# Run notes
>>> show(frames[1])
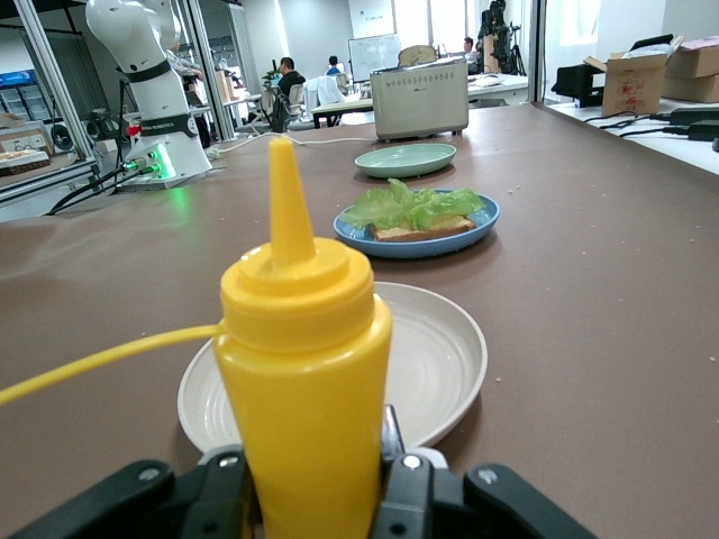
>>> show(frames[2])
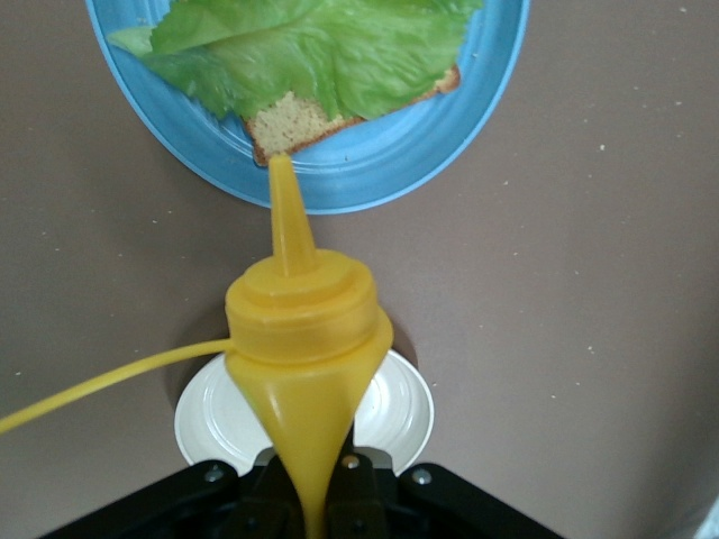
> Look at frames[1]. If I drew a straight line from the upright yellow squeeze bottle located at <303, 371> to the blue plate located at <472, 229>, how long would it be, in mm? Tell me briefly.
Roughly 390 mm in a straight line.
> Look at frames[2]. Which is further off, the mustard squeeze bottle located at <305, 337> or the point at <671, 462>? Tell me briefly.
The point at <671, 462> sits farther back.
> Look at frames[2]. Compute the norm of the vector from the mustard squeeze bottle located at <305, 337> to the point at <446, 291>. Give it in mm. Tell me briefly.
Around 220 mm, point to point.
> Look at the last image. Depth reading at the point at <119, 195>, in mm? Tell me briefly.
260 mm or so.
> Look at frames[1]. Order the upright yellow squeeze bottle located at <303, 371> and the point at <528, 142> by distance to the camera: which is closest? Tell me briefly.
The upright yellow squeeze bottle located at <303, 371> sits closer.
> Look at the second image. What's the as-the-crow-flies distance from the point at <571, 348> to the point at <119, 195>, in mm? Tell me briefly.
I'd say 353 mm.
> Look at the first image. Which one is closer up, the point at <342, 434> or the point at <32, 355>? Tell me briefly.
That's the point at <342, 434>.
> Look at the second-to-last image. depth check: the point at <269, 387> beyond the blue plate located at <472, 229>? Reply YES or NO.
NO
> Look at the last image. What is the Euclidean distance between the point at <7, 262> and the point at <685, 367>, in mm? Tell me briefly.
I'd say 535 mm.
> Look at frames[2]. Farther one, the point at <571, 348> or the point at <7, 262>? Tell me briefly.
The point at <571, 348> is the farther one.
